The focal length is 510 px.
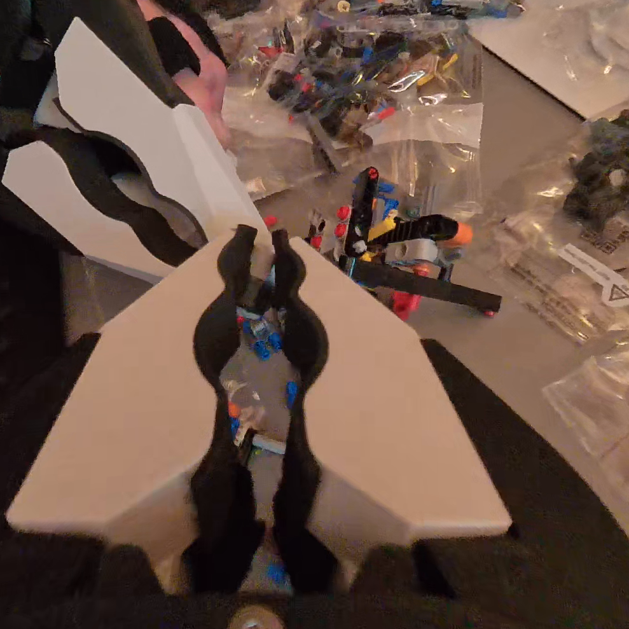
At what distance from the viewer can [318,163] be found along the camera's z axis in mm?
315

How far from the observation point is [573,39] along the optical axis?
35.3cm

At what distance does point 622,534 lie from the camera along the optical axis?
0.227 ft

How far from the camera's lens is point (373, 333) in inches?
3.83

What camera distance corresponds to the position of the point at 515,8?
37.6cm

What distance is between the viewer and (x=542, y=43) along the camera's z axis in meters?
0.36

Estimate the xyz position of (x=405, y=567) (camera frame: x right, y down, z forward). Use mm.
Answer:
(10, 28, 62)

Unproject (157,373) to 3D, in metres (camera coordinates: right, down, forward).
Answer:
(-0.027, 0.009, 0.084)

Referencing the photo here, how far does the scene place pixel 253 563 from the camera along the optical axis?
20.1 centimetres

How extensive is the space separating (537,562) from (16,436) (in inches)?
2.75

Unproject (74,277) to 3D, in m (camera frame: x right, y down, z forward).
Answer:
(-0.147, -0.024, 0.294)

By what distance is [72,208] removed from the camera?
0.16 metres

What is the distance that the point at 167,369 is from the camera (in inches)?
3.33
